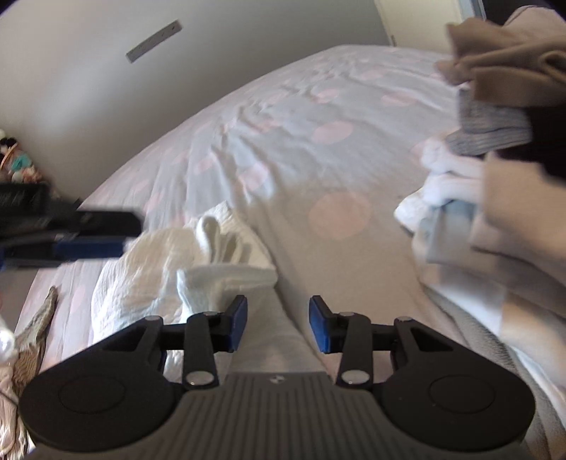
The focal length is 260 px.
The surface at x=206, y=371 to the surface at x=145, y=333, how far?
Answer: Best guess: 2.9 cm.
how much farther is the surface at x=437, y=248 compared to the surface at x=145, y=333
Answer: Around 5.8 cm, I think.
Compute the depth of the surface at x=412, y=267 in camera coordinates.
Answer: Approximately 20.7 cm.
